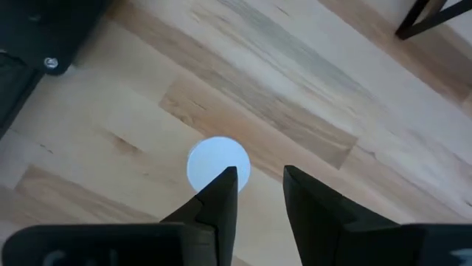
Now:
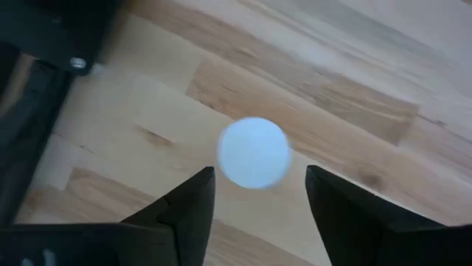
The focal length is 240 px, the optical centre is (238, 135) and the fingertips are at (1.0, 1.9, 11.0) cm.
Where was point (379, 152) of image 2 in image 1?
[324, 173]
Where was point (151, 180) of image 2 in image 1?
[115, 185]
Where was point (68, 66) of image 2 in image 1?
[41, 65]
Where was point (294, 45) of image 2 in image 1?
[260, 73]
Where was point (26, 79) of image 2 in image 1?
out of view
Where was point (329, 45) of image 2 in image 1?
[290, 77]
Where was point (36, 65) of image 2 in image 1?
[2, 59]
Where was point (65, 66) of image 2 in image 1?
[35, 64]
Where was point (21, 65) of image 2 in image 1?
out of view
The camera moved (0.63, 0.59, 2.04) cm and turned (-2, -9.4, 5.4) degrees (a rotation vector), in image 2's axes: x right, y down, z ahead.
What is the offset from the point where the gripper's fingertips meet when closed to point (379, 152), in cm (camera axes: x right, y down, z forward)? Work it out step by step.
In image 1: (324, 173)
Lens distortion: small
With the camera's turn undone = (324, 173) rotated by (2, 9.4, -5.4) degrees = (374, 156)
Parallax in x = 374 − 379 = -5 px, too small to triangulate
Estimated depth ≈ 21.2 cm
Right of the camera = (x − centre x) × depth / focal length = (379 − 238) × 21.2 / 240 = 12.5 cm
Down from the camera = (y − centre y) × depth / focal length = (152 − 135) × 21.2 / 240 = 1.5 cm
Offset = (right, down, depth) − fingertips = (12.5, 1.5, 21.2) − (1.0, 1.9, 11.0) = (11.5, -0.4, 10.2) cm
Between the fingers? no
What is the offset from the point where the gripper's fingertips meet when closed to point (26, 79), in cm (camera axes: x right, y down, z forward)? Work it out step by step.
In image 1: out of view, so can't triangulate
Estimated depth ≈ 19.7 cm
Right of the camera ≈ -17.7 cm
Down from the camera ≈ -4.7 cm
Offset = (right, down, depth) − fingertips = (-17.7, -4.7, 19.7) − (1.0, 1.9, 11.0) = (-18.7, -6.6, 8.7) cm
Between the fingers? no
